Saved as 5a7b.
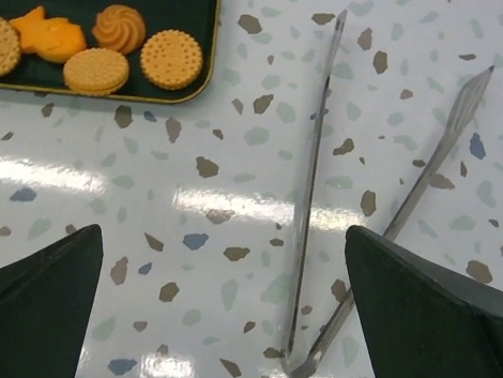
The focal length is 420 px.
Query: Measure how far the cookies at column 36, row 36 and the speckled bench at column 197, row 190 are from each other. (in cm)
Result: 17.2 cm
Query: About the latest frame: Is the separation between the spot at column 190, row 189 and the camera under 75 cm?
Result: yep
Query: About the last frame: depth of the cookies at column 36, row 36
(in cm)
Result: 31.2 cm
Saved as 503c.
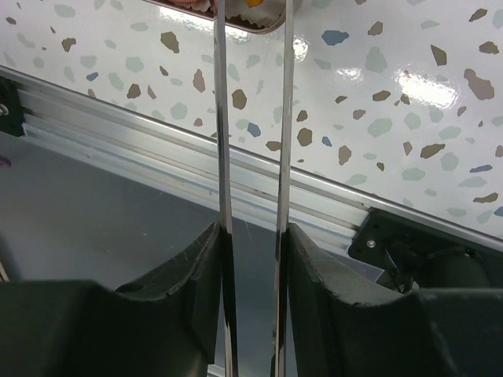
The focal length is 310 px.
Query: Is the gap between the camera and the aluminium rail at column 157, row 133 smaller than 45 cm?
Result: yep
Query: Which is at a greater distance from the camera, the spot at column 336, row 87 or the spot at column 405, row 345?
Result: the spot at column 336, row 87
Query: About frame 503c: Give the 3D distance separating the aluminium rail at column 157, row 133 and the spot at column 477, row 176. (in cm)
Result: 31.3 cm
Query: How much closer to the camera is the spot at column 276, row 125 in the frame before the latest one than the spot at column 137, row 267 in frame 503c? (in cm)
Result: 14.8 cm
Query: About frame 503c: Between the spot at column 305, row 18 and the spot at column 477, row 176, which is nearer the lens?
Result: the spot at column 305, row 18
